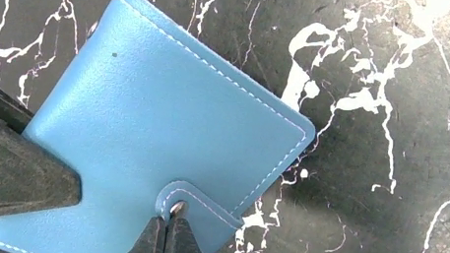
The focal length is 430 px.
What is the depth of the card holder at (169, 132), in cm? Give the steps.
True size ~ 7.9 cm
Edge pixels: (43, 105), (229, 238)
Apparent size = sqrt((229 - 43)**2 + (238 - 105)**2) = 229 px
Depth = focal length * true size / apparent size = 430 * 7.9 / 229 = 14.8 cm
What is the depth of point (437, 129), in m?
0.195
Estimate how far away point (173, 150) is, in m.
0.143
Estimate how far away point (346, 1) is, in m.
0.199
